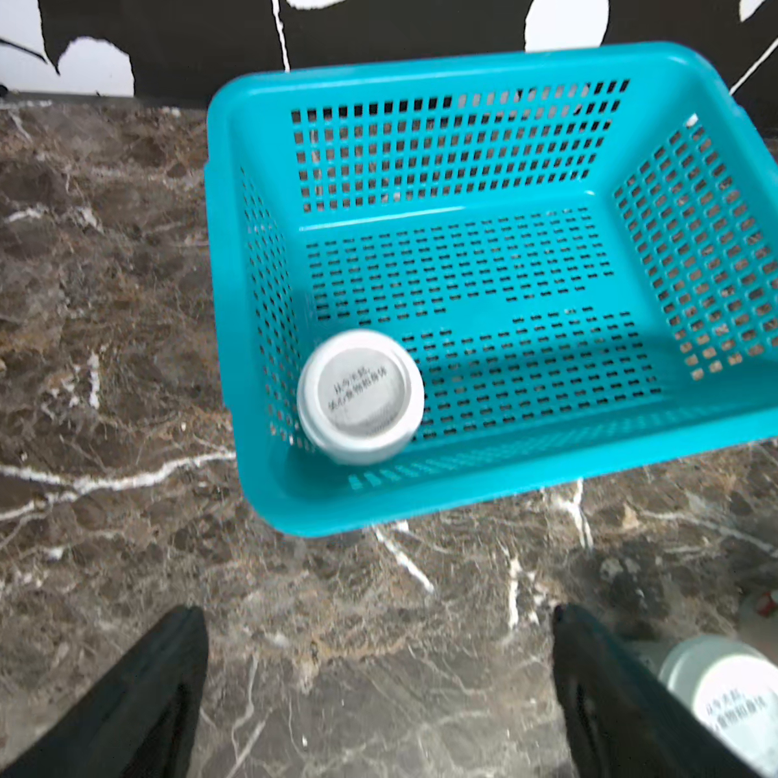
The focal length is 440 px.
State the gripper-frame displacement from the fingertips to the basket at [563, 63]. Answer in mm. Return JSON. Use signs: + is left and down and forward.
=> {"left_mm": -126, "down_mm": -133, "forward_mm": 292}
